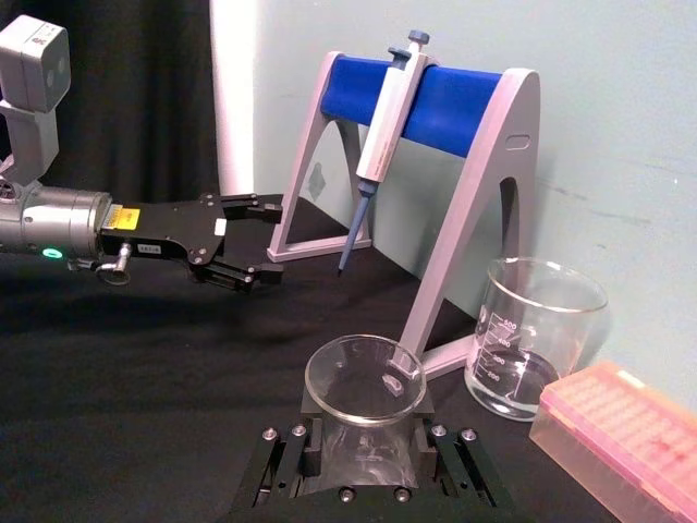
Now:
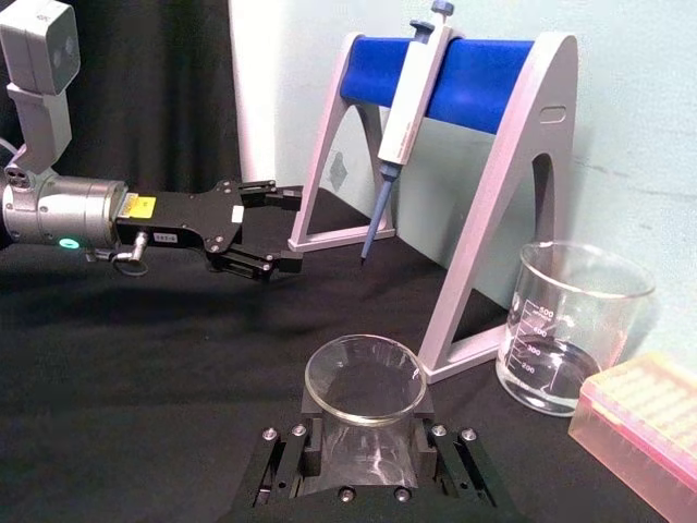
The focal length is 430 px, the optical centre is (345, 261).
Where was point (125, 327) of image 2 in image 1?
[105, 335]
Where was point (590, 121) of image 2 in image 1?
[553, 147]
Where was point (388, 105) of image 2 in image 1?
[366, 124]
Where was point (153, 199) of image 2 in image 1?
[137, 211]
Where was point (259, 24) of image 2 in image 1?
[240, 33]
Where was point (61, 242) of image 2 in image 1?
[45, 252]
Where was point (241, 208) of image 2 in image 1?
[223, 221]
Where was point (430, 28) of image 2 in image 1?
[407, 56]
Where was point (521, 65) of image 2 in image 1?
[489, 96]
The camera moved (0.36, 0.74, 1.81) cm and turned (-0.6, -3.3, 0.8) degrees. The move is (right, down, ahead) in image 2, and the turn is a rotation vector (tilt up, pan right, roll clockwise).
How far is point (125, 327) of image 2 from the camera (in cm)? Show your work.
In image 1: (105, 335)
Lens distortion: small
Corrected for the turn = (105, 335) rotated by (0.6, 3.3, -0.8) degrees = (138, 331)
Parallax in x = 138 - 125 = 13 px
Pixels from centre = 138 - 345 = -207 px
Depth = (focal length × move right - pixels from centre × move ahead) / parallax = (430 × 0.36 - (-207) × 1.81) / 13 = (154.8 - (-374.67)) / 13 = 529.47 / 13 = 40.7 cm
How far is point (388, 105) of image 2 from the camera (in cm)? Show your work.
In image 1: (366, 124)
Lens distortion: small
Corrected for the turn = (366, 124) rotated by (0.6, 3.3, -0.8) degrees = (389, 118)
Parallax in y = 118 - 105 = 13 px
Pixels from centre = 118 - 261 = -143 px
Depth = (focal length × move down - pixels from centre × move ahead) / parallax = (430 × 0.74 - (-143) × 1.81) / 13 = (318.2 - (-258.83)) / 13 = 577.03 / 13 = 44.4 cm
